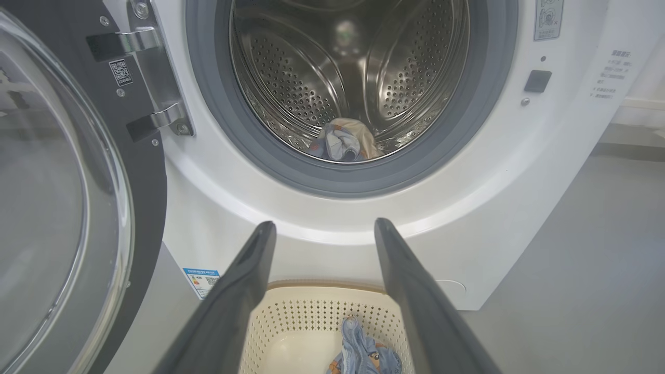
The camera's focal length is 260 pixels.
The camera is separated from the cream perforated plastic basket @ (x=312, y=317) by 0.490 meters.
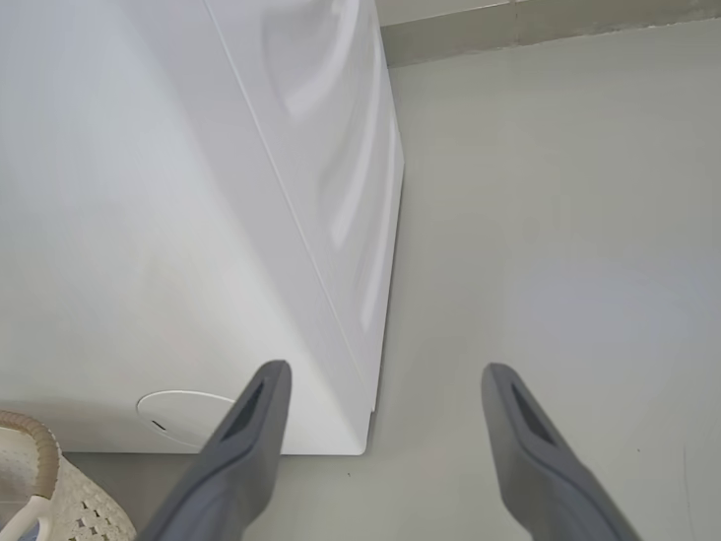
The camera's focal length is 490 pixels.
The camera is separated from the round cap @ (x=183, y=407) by 0.322 meters.
